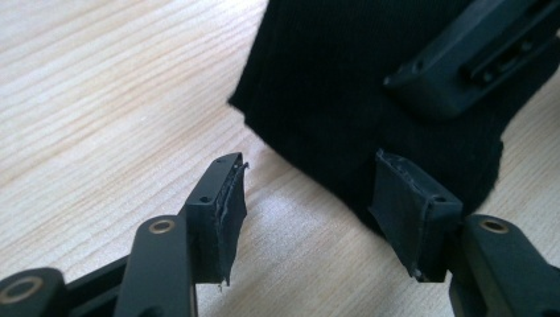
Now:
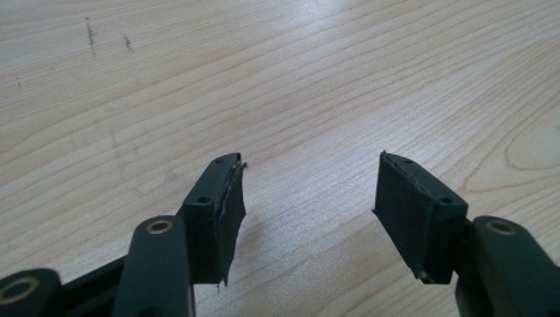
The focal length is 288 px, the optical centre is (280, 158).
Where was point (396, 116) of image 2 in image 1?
[203, 88]
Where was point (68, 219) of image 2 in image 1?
out of view
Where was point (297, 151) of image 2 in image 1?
[91, 140]
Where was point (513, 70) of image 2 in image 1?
hidden
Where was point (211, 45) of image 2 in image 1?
[0, 33]
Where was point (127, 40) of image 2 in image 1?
out of view
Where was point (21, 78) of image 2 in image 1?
out of view
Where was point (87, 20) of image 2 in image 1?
out of view
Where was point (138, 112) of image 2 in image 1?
out of view
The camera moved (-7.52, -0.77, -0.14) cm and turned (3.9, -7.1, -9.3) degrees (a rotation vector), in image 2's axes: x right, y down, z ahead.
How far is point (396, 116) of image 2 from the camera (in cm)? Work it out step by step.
Same point in image 1: (203, 88)
Lens distortion: small
Without the rotation = (203, 88) rotated by (-3.9, 7.1, 9.3) degrees = (251, 102)
Shift in x = 251 - 396 = -145 px
Pixels from centre = 251 - 280 = -29 px
Depth = (focal length * move right - pixels from centre * move ahead) / shift = (288 * (-7.52) - (-29) * (-0.14)) / (-145) = (-2165.76 - 4.06) / (-145) = -2169.82 / (-145) = 15.0 cm
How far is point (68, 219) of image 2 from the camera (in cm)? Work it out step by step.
Same point in image 1: out of view, so can't triangulate
Depth ≈ 12.5 cm
